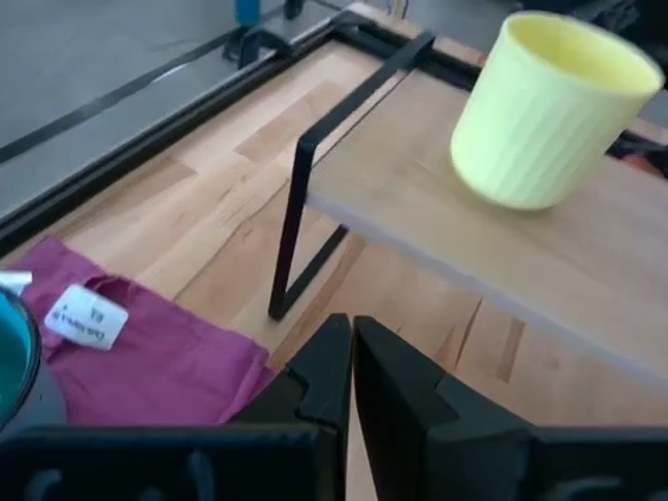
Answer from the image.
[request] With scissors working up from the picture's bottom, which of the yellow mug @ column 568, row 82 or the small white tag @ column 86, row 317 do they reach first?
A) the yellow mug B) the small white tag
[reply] B
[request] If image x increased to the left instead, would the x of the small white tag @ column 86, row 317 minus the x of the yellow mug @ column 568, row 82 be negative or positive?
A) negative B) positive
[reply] B
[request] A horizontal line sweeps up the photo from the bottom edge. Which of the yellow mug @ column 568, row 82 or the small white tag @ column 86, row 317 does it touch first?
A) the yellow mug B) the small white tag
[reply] B
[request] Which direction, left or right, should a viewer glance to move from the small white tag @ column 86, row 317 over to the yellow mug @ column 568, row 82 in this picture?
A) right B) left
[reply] A
